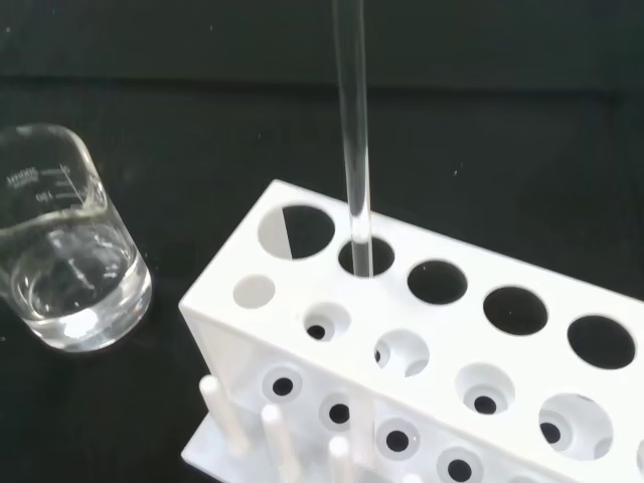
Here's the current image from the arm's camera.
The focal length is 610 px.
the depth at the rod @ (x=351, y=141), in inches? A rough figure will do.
Approximately 8 in.
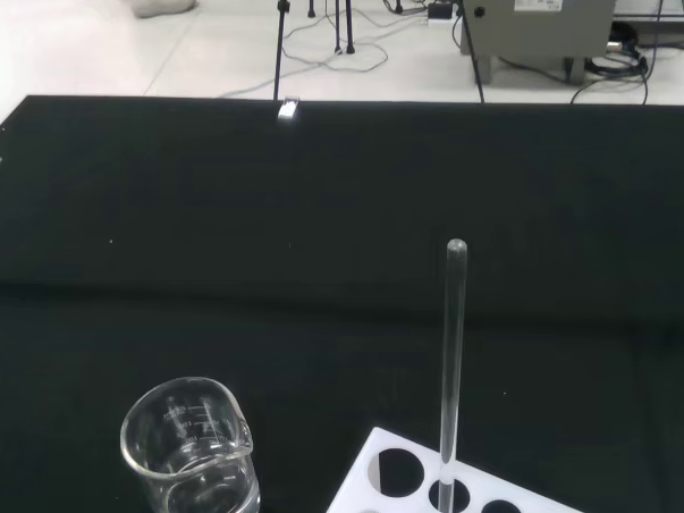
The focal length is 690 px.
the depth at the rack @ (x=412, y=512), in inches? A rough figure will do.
Approximately 14 in.
